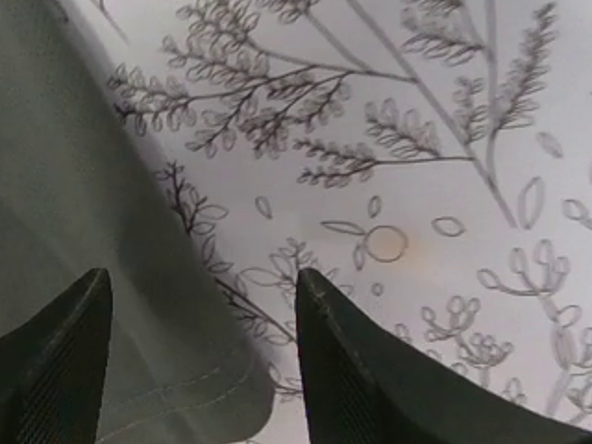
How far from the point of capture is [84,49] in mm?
147

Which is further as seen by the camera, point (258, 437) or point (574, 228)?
point (258, 437)

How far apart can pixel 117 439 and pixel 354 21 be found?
12.6cm

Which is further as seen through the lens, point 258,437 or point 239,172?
point 258,437

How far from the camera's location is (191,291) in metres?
0.170

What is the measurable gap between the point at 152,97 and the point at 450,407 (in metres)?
0.096

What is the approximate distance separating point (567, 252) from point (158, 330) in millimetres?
94

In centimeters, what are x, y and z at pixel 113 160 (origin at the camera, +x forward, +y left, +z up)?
(15.6, 4.0, 1.4)

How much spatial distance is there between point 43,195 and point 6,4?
4.3 centimetres

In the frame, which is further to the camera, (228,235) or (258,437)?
(258,437)

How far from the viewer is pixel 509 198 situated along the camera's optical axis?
15.7 centimetres

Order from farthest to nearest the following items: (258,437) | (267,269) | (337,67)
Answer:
(258,437)
(267,269)
(337,67)

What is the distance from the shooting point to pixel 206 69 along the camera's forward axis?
5.80 inches

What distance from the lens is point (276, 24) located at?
143 mm

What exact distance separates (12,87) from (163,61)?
0.034m

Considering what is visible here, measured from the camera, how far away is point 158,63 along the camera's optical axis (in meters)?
0.147

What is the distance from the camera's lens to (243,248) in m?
0.166

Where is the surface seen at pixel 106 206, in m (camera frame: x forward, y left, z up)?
(0.161, 0.043, 0.004)

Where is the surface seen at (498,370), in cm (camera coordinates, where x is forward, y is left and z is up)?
(17.7, -4.7, -3.4)

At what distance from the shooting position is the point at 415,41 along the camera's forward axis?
14.3 cm

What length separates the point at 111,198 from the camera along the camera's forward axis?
0.160m

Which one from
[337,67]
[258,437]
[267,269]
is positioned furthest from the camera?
[258,437]
